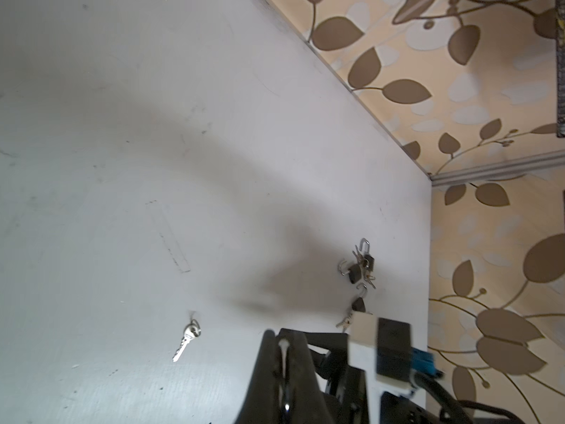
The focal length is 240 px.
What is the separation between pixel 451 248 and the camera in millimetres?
796

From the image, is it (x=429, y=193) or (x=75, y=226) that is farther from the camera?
(x=429, y=193)

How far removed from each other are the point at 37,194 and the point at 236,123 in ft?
0.776

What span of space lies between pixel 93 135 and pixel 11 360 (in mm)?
200

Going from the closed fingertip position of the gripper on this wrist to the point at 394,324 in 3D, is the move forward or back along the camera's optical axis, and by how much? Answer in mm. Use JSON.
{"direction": "forward", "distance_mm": 95}

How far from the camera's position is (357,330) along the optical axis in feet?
0.632

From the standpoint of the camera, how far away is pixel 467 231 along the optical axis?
2.546ft

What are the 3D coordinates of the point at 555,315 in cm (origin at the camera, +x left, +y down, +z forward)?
(-68.5, 24.2, 58.1)

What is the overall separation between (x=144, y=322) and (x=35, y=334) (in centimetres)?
8.5

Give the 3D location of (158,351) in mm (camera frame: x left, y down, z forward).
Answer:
(141, 148, 269)

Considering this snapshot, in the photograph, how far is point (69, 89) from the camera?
24.2cm

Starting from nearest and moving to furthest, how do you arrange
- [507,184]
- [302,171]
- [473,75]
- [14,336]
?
[14,336] → [302,171] → [473,75] → [507,184]

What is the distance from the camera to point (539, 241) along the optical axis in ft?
2.104

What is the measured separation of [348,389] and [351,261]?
309 millimetres

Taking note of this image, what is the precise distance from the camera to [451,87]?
21.16 inches

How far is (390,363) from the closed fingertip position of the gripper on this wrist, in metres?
0.126

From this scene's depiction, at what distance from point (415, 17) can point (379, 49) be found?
0.078 meters

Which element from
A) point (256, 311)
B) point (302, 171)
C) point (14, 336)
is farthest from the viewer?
point (302, 171)

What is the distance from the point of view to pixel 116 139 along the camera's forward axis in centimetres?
26.3

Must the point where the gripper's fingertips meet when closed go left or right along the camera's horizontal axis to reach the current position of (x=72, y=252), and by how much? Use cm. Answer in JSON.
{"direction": "left", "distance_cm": 20.5}

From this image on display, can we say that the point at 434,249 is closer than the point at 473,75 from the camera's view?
No

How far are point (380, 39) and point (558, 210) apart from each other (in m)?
0.662

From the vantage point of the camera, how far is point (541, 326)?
593mm

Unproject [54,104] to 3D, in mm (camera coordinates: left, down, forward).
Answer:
(222, -98, 234)

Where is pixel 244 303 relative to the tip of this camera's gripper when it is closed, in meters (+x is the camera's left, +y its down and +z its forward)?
(0.055, 0.073, 0.248)

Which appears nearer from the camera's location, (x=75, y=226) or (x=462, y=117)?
(x=75, y=226)

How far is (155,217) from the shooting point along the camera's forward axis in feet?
0.919
